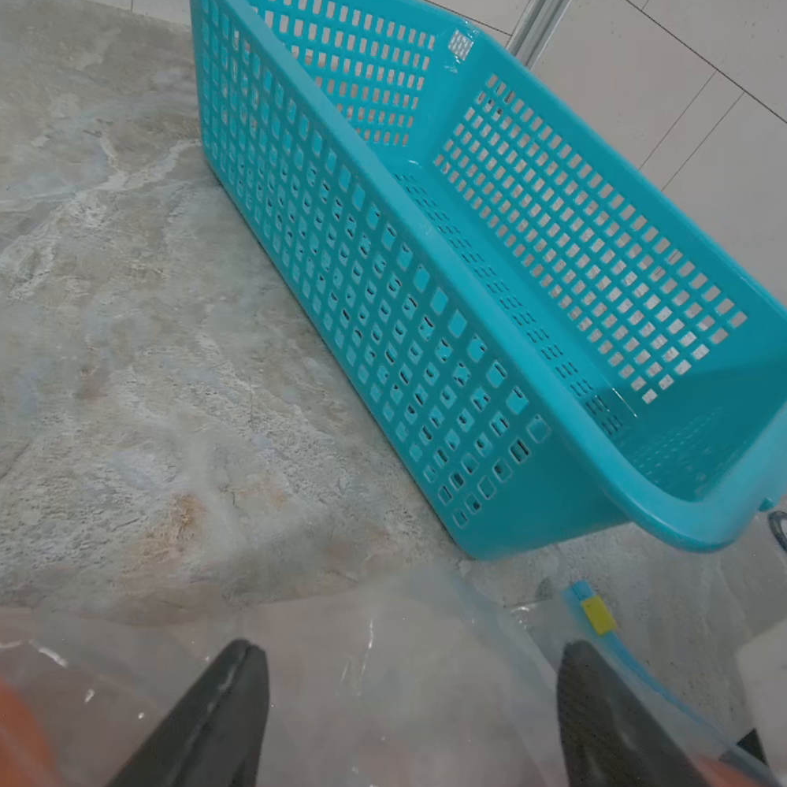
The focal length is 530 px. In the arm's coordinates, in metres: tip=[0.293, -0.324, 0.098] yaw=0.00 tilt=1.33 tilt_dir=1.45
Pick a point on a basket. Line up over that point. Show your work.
Basket: pixel (374, 322)
Spot straight below the gripper: (275, 774)
Error right in the image ~ 0.000 m
Error up in the image ~ 0.130 m
Image right, in the arm's axes = (cos(yaw), sin(yaw)) = (cos(0.00), sin(0.00)) = (1.000, 0.000)
Image up, in the arm's axes = (-sin(yaw), cos(yaw)) = (0.000, 1.000)
Move = error right * image right + error up * image up = 0.000 * (1.000, 0.000) + 0.130 * (0.000, 1.000) = (0.000, 0.130) m
New position = tip + move = (0.293, -0.324) + (0.000, 0.130) = (0.293, -0.194) m
Length of the move = sqrt(0.000**2 + 0.130**2) = 0.130 m
Lined up before moving (within 0.02 m)? 0.130 >= 0.02, so no
